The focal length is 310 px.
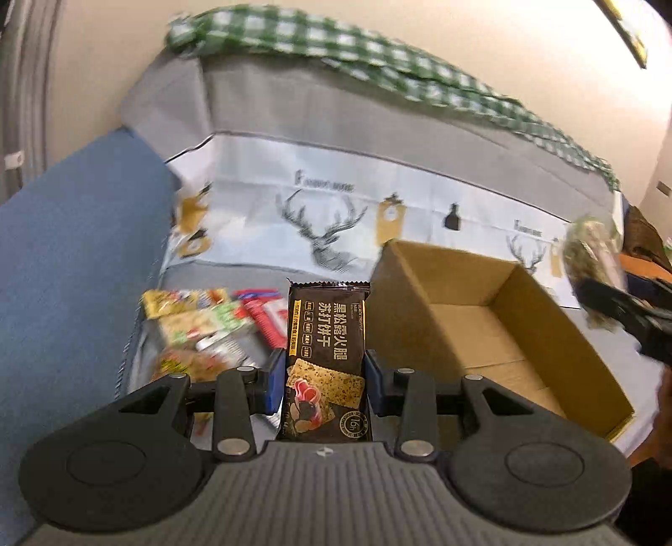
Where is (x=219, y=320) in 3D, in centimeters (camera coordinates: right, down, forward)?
(-12.4, 4.5, 34.1)

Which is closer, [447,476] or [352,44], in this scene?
[447,476]

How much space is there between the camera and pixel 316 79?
1.651ft

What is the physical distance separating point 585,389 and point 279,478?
1.601 ft

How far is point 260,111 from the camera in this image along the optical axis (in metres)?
0.498

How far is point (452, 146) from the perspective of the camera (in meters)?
0.632

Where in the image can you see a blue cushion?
[72,261]

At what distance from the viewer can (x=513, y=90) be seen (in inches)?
27.47

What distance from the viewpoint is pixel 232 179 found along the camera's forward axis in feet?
1.745

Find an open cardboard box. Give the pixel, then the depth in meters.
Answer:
(483, 332), 0.463 meters

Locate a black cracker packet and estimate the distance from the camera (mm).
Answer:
(326, 336), 145 mm

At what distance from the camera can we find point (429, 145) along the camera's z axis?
61.8 centimetres

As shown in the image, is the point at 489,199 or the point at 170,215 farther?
the point at 489,199

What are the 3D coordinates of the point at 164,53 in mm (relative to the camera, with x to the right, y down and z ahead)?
(-290, -405, 387)

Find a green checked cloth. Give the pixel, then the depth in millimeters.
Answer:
(378, 55), 499 millimeters

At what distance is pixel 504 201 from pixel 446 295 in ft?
1.440

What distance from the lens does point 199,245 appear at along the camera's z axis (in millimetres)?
473

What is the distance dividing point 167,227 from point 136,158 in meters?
0.124

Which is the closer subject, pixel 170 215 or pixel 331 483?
pixel 331 483

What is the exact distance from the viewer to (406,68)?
1.713 ft

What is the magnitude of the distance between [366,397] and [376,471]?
0.252 ft

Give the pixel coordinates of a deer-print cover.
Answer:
(324,227)
